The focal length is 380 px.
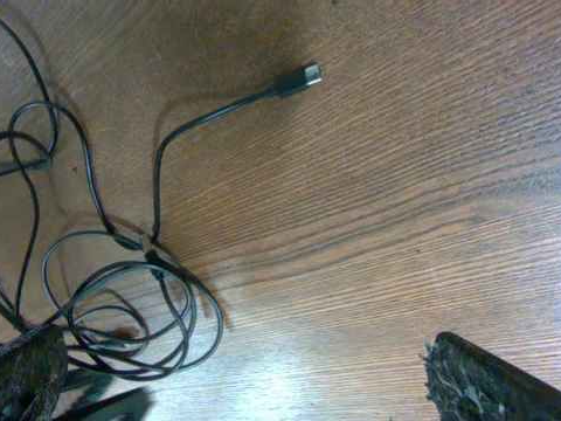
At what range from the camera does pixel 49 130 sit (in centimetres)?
26.9

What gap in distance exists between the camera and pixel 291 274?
23.4 centimetres

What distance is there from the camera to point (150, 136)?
0.777 ft

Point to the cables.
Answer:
(103,291)

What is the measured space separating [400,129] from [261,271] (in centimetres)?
11.9

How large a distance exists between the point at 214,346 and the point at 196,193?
12.0cm

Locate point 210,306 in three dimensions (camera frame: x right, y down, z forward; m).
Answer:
(-0.050, 0.069, 0.269)

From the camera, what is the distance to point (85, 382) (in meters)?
0.250

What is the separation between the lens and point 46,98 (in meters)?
0.257

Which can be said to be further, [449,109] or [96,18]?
[96,18]

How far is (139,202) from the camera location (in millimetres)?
260

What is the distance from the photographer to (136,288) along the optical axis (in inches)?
11.53

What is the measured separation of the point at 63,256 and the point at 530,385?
33.8 cm

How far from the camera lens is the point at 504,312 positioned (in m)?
0.195

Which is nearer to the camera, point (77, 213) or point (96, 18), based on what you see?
point (96, 18)

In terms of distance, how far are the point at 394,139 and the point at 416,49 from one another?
1.57 inches

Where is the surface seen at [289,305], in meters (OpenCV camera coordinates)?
(0.005, 0.061, 0.243)

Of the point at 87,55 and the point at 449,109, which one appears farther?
the point at 87,55
